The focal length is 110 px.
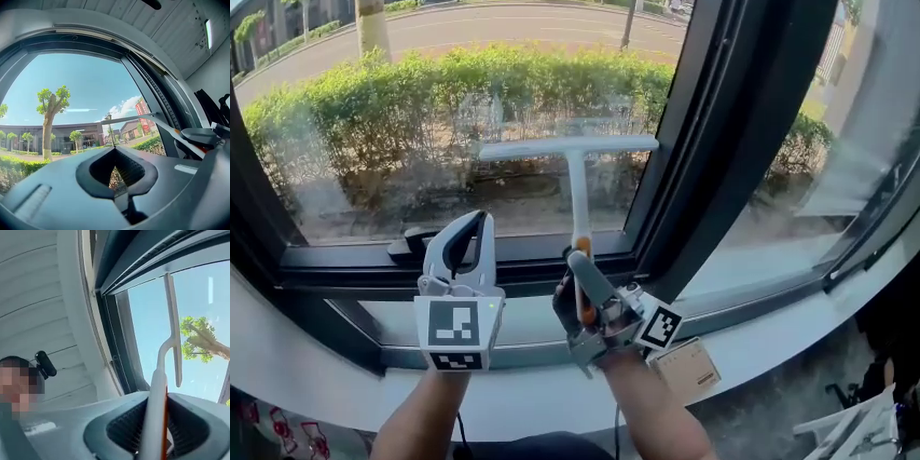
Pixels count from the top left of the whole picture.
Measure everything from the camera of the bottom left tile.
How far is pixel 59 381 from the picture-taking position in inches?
70.73

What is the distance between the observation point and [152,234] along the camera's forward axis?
6.9cm

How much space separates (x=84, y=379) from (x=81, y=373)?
4.96 inches

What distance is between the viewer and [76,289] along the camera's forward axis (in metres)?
1.26

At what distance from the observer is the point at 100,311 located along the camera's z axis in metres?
0.63

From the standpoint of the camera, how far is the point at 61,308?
4.931ft

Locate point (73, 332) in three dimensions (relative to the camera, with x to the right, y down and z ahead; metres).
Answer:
(-0.558, -0.161, 1.584)

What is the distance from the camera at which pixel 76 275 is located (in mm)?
1188

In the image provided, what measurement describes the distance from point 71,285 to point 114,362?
1.10 meters

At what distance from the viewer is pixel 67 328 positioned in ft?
5.22

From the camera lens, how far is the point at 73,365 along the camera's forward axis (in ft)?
5.80

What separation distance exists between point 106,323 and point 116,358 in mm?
218

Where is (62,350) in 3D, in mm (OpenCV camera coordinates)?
(-749, 86, 1673)
